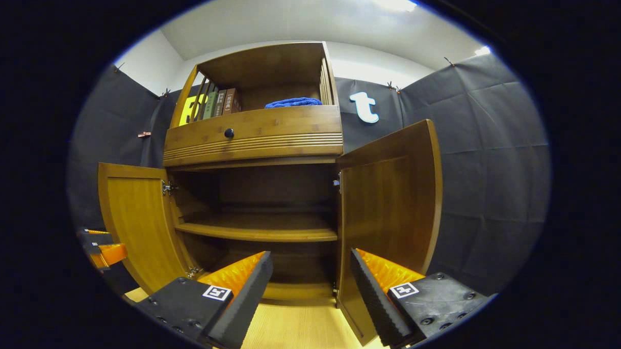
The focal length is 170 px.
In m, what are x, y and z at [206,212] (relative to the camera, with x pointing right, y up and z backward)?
(-0.420, -0.169, -0.542)

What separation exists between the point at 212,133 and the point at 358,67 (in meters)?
1.336

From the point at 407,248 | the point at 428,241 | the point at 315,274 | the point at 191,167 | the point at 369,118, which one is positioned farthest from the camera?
the point at 369,118

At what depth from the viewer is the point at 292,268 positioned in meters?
0.576

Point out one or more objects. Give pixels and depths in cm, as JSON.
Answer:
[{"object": "blue cloth", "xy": [293, 102], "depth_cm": 45.6}]

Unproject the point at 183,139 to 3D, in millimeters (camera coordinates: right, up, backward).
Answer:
(-353, 116, -344)

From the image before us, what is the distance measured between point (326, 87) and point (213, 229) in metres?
0.652

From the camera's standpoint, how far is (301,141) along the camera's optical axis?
359mm

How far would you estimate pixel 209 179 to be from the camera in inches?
23.63

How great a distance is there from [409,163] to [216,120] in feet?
1.422

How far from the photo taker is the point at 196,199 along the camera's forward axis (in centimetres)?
48.3

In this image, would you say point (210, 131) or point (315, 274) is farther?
point (315, 274)

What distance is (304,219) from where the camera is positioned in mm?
554

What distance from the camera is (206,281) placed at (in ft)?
0.230

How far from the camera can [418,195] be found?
0.394ft

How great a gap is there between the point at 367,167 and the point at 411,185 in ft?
0.313

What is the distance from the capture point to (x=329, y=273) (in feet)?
1.745

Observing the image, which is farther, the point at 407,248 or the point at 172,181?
the point at 172,181
